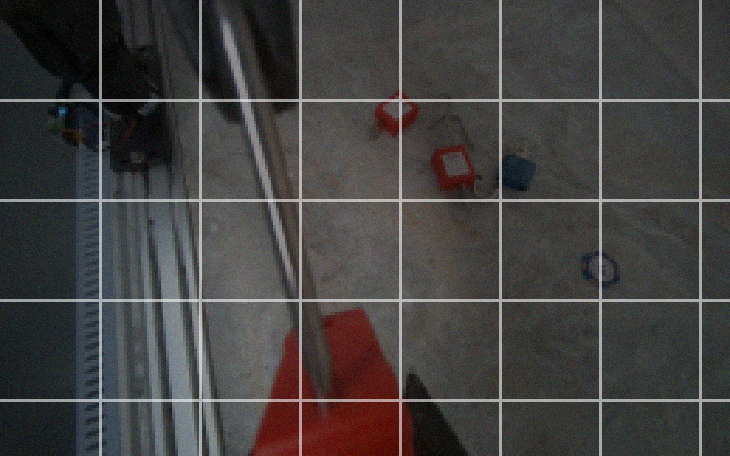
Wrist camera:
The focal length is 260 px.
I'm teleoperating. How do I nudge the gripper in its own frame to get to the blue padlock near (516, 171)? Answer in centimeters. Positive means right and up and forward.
(20.4, 2.2, 25.4)
